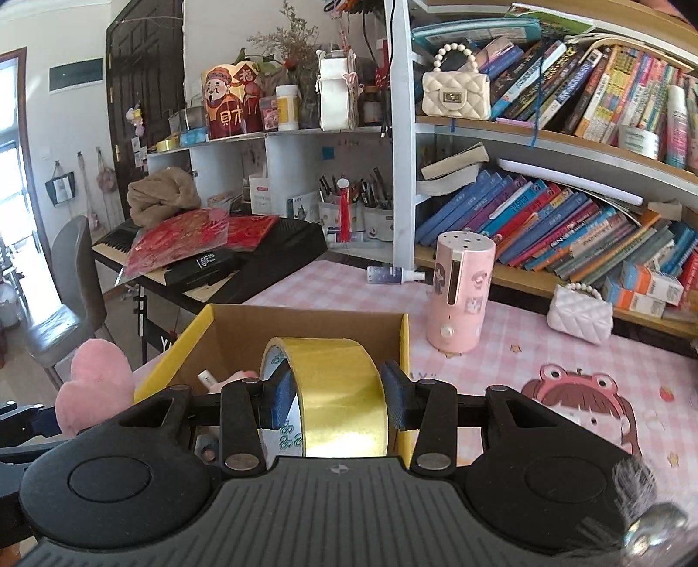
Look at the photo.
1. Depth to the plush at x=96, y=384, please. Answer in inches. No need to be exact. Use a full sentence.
The plush at x=96, y=384 is at a depth of 5 inches.
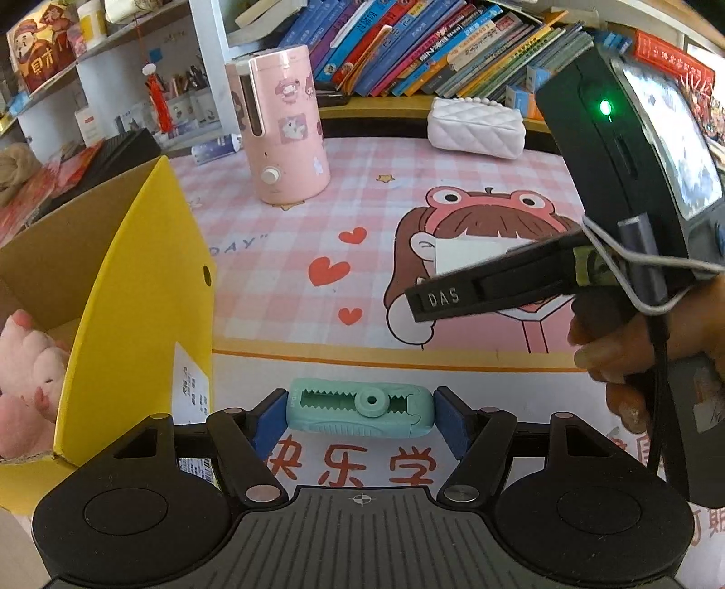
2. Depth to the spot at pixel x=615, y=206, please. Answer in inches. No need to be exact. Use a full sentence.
The spot at pixel x=615, y=206 is at a depth of 3 inches.
